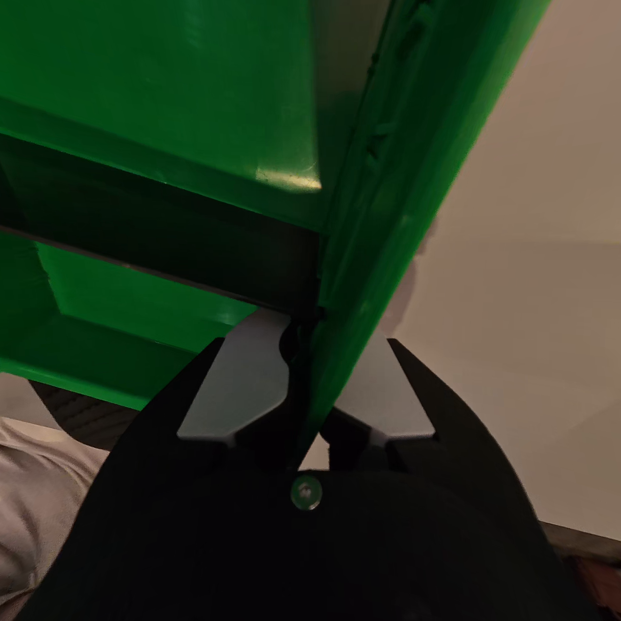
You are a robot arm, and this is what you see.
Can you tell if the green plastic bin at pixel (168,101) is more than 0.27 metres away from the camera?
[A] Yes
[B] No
B

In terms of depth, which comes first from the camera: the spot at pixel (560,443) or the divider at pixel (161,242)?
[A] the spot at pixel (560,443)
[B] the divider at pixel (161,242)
B

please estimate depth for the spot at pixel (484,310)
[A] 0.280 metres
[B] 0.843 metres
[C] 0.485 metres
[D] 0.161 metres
D

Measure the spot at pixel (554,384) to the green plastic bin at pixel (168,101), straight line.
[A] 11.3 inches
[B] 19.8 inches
A

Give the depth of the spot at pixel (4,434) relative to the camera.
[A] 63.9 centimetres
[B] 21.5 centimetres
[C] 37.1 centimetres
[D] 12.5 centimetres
C

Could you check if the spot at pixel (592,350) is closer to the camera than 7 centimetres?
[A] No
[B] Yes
A

